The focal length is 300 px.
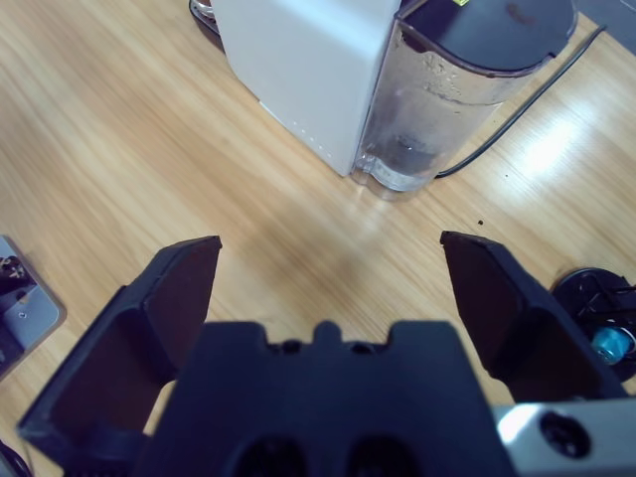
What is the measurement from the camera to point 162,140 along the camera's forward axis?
30.0 cm

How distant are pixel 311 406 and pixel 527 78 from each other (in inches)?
7.16

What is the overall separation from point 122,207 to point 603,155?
52.3 centimetres

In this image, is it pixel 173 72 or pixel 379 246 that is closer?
pixel 379 246

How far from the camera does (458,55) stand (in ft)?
0.458

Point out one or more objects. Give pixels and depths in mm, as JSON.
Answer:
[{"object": "capsule holder", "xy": [599, 304], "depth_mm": 279}]

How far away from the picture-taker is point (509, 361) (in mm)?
83

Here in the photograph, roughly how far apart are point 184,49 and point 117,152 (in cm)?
14.0

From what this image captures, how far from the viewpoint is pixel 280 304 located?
273 millimetres

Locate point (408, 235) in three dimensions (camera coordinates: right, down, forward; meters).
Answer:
(0.083, -0.018, 0.296)

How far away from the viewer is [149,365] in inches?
3.15

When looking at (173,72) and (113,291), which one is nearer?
(113,291)

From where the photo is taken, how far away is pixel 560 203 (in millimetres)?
315

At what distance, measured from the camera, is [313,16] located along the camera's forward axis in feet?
0.566

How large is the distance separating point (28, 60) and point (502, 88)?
1.559 feet

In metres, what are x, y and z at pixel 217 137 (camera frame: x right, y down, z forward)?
(-0.113, -0.119, 0.305)

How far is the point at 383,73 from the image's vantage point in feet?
0.576

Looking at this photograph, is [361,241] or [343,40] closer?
[343,40]
